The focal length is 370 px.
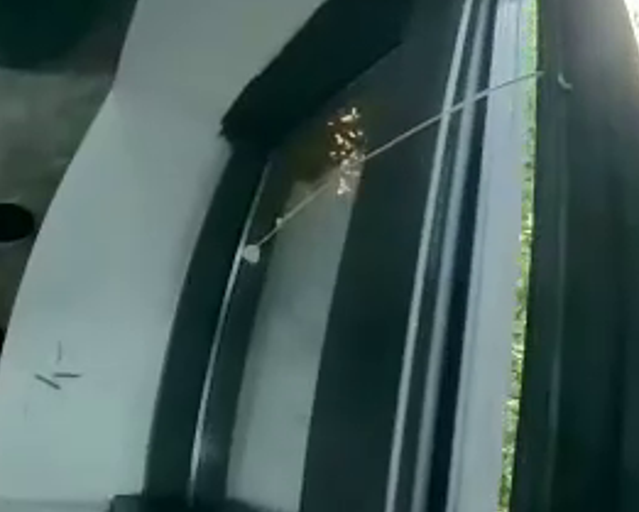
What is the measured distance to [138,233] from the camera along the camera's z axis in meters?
0.743

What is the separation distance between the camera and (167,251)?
2.463 feet

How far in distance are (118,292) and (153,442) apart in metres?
0.269

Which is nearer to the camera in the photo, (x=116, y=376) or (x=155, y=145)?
(x=116, y=376)

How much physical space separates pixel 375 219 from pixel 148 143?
75.1 centimetres

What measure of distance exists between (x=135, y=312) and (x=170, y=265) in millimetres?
105

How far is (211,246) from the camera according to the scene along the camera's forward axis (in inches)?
30.21

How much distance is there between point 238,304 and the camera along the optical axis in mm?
713

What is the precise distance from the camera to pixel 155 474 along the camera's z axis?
23.73 inches

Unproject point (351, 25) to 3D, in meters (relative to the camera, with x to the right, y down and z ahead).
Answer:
(0.027, -0.340, 0.544)

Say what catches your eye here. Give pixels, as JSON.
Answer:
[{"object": "bar", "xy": [488, 344]}]

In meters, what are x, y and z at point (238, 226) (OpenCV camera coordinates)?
(-0.161, -0.060, 0.793)

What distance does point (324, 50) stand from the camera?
598mm

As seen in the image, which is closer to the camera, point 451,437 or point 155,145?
point 451,437

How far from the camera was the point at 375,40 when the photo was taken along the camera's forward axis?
549 mm

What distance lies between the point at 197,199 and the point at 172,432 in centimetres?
44.1

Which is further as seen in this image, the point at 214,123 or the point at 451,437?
the point at 214,123

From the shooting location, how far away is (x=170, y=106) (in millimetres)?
825
